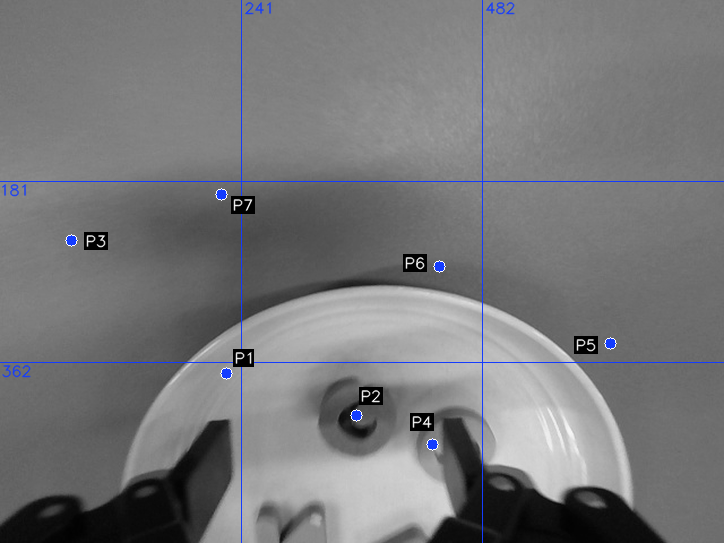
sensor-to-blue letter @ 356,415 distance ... 18 centimetres
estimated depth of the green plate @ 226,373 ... 18 centimetres
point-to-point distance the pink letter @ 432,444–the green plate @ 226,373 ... 9 centimetres
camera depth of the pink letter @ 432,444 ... 19 centimetres
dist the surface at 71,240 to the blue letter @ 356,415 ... 13 centimetres
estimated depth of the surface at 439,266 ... 18 centimetres
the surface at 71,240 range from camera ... 17 centimetres
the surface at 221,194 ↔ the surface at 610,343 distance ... 17 centimetres
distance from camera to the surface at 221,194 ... 17 centimetres
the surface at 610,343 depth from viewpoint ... 19 centimetres
